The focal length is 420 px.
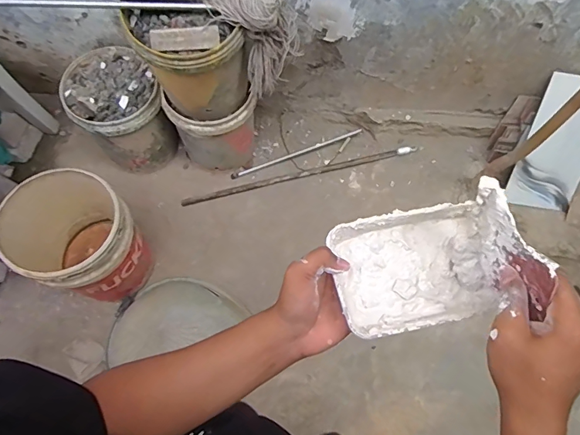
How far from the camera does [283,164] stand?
178.0cm

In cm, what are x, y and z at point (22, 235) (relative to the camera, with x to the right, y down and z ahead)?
(-82.7, 5.7, 134.3)

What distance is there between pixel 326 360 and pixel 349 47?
1115 millimetres

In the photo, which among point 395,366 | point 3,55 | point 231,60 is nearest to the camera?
point 231,60

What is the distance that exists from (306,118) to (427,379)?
1.163 meters

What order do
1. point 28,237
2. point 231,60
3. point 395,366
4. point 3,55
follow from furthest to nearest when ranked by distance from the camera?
point 3,55, point 395,366, point 28,237, point 231,60

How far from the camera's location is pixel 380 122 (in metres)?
1.770

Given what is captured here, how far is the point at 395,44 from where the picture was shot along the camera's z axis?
1434mm

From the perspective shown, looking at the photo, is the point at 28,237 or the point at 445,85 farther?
the point at 445,85

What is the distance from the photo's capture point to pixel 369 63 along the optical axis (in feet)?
5.037

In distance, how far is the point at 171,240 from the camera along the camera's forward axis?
1.652 metres

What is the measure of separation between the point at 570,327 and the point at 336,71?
1.458 metres

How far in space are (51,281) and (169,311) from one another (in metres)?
0.490

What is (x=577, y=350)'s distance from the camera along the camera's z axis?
295mm

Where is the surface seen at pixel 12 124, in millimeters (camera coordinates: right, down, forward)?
(-1086, -365, 1704)

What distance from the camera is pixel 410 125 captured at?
1.767 m

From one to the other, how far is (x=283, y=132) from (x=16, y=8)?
1025mm

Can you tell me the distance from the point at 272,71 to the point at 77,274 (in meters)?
0.791

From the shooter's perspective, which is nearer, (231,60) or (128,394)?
(128,394)

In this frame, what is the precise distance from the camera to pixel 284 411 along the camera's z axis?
4.668 ft

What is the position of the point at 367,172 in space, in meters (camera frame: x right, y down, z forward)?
(0.336, -0.195, 1.774)

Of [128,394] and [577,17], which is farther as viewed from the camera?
[577,17]

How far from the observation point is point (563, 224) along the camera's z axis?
1.719 m
